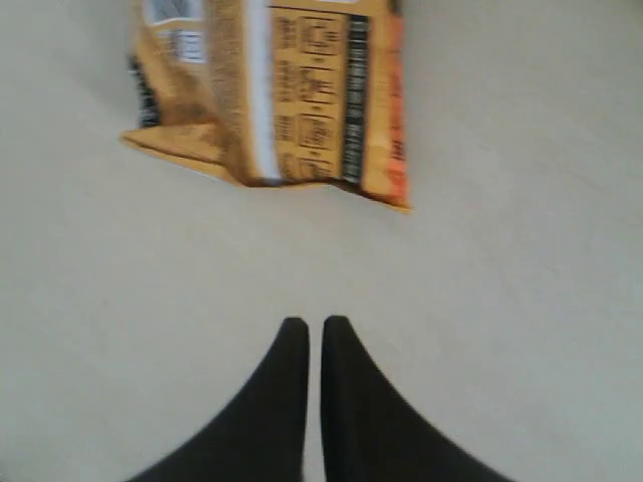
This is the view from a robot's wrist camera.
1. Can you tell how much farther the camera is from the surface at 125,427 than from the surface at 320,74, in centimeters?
Looks like 7.2 cm.
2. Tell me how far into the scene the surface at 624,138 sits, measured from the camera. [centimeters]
Maybe 24.0 cm.
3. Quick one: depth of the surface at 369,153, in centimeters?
Roughly 22.9 cm.
